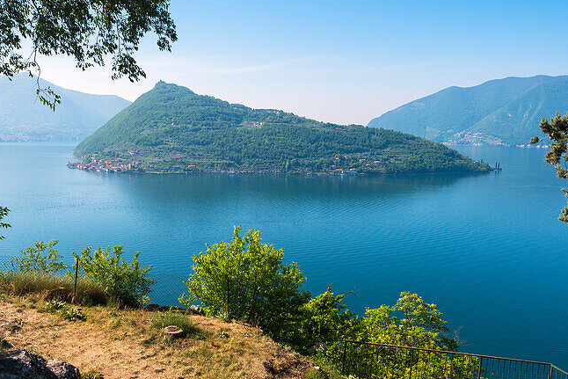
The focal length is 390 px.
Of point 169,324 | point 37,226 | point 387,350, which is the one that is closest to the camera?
point 169,324

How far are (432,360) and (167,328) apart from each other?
1529 centimetres

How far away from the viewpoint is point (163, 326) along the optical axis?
429 inches

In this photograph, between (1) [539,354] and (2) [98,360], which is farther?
(1) [539,354]

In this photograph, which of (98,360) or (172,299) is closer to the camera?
(98,360)

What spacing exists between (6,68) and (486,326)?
44159mm

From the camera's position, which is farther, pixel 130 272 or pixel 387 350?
pixel 387 350

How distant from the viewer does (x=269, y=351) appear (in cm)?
1076

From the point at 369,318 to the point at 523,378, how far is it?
2059cm

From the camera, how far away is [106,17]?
9242 millimetres

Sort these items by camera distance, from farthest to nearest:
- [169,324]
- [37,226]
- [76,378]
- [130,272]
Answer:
[37,226] → [130,272] → [169,324] → [76,378]

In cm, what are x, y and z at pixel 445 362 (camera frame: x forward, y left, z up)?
(2025, -817, -898)

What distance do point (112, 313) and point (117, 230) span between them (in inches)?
2346

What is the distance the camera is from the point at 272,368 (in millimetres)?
9958

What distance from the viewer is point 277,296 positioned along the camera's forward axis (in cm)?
1839

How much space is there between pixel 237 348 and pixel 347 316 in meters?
13.0

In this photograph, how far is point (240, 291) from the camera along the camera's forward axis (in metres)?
17.9

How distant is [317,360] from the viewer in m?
13.3

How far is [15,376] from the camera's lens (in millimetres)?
4572

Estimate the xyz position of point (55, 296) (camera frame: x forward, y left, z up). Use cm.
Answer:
(1214, 757, -355)

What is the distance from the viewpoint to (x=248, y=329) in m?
12.5

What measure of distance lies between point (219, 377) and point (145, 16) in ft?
29.0

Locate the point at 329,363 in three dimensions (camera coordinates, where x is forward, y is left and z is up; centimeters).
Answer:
(1492, -166, -678)
